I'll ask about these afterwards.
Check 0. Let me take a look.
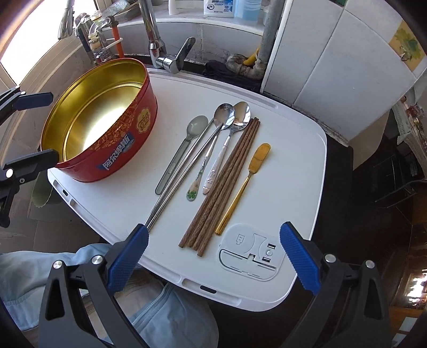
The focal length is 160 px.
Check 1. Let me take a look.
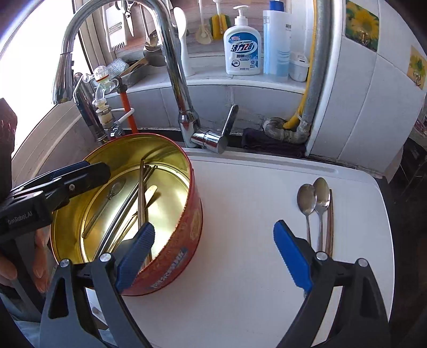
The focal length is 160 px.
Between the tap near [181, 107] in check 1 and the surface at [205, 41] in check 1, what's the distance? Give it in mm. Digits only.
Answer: 235
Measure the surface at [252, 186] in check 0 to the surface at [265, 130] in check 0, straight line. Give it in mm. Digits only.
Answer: 113
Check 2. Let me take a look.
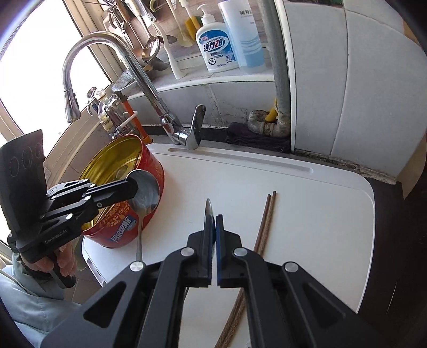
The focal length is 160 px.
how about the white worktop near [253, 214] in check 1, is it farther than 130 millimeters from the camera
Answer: yes
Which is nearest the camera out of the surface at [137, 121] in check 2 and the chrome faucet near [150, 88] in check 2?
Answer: chrome faucet near [150, 88] in check 2
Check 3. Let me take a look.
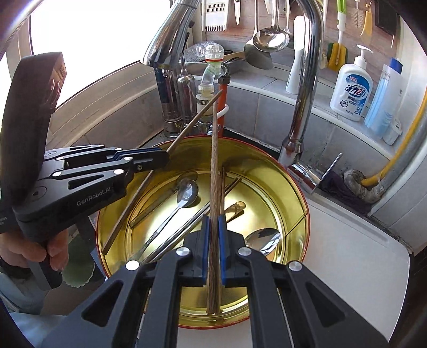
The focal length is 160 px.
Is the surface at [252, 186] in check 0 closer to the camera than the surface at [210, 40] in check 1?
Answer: yes
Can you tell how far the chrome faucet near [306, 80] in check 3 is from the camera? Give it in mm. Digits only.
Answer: 177
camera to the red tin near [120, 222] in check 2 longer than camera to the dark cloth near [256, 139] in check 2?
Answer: no
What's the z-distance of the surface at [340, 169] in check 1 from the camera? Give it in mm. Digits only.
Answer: 277
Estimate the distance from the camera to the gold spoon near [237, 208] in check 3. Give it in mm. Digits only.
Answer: 263
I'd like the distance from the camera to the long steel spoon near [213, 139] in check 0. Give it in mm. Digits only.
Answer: 275
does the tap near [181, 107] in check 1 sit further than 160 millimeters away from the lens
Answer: yes
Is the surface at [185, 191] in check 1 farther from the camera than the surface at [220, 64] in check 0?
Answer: no
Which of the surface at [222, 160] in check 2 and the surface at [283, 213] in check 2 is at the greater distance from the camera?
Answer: surface at [222, 160] in check 2
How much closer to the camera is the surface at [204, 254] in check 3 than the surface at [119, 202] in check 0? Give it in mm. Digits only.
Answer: 156
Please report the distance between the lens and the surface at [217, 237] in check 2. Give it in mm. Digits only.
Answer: 94
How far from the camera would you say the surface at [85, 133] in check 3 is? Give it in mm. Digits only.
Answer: 314
